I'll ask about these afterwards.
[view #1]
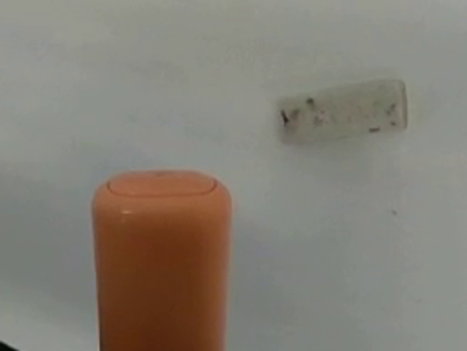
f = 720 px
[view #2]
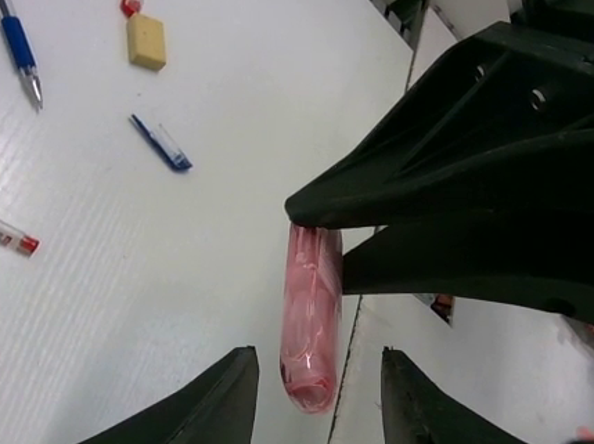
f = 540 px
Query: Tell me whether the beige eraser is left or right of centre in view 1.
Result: right
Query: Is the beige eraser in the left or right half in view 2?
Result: left
